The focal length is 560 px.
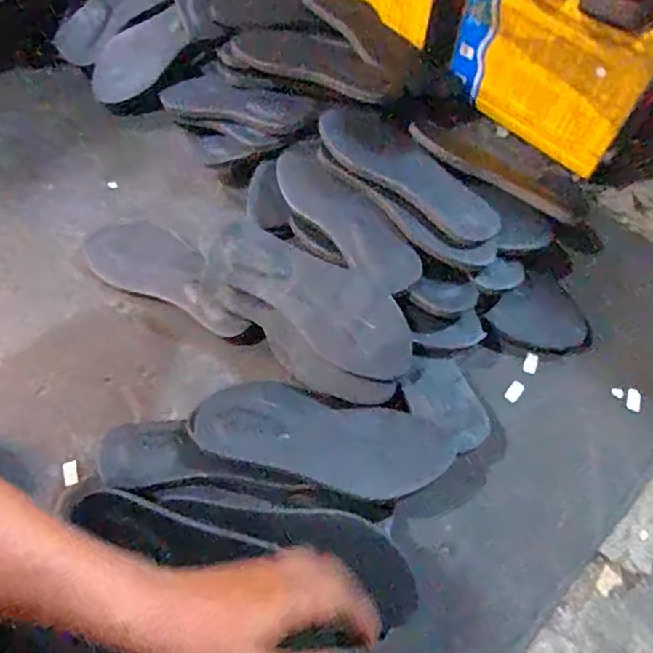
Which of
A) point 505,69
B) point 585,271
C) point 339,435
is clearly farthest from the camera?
point 505,69

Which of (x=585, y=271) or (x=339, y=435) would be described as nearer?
(x=339, y=435)

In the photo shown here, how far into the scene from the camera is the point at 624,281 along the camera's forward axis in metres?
0.698

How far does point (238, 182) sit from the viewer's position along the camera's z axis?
0.705m

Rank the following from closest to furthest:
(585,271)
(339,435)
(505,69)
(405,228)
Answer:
(339,435)
(405,228)
(585,271)
(505,69)

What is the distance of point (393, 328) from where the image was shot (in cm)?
59.3

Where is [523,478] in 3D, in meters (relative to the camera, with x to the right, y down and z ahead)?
(0.212, 0.163, 0.604)

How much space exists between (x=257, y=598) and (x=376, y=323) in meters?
0.315

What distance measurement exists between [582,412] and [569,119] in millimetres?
378

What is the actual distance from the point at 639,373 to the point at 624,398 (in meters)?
0.040

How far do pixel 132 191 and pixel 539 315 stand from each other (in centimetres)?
53.3

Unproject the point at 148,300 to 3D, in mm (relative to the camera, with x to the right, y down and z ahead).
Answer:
(-210, -30, 663)

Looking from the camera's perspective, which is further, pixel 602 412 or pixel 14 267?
pixel 14 267

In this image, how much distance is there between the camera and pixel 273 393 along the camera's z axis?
571 millimetres

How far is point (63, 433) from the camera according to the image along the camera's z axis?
0.599m

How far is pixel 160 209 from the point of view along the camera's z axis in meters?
0.712

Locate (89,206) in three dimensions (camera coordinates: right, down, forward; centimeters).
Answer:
(-31.0, -15.6, 73.3)

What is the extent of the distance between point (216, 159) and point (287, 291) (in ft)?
0.806

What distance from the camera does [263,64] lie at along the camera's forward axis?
752 mm

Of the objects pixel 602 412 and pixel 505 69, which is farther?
pixel 505 69

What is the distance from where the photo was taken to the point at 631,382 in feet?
2.138

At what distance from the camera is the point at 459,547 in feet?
1.848

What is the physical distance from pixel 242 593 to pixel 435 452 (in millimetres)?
260
